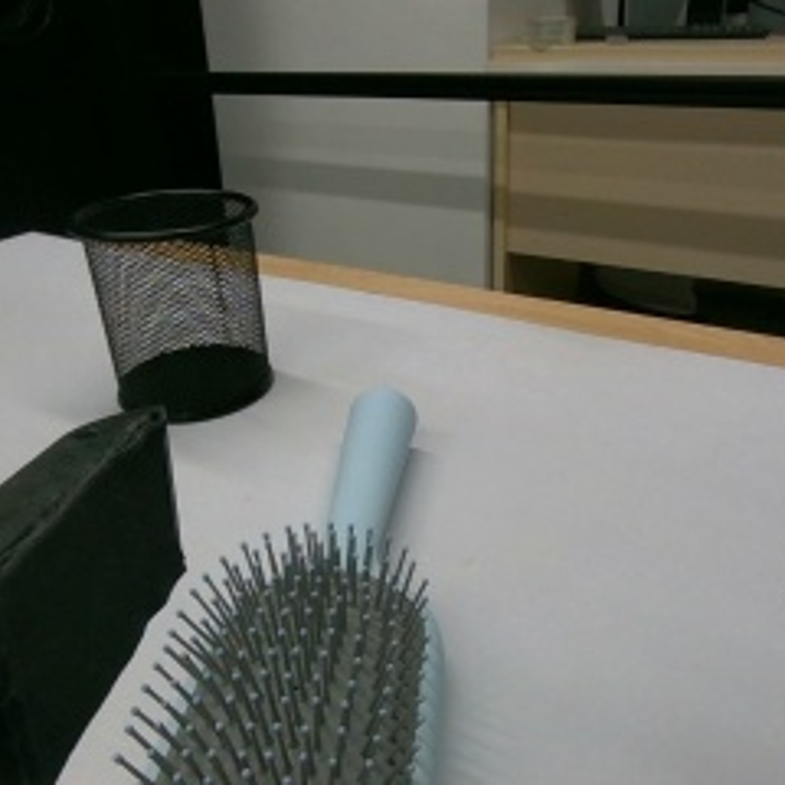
Tell me how long the cup near x=168, y=237 is, end to end. 12.5 centimetres
Teleop here, how wide is the cup near x=168, y=237 so I can set the jaws? 7.4 centimetres
How far away from the viewer does the pale blue handle near x=381, y=433 sit? 30.3 centimetres
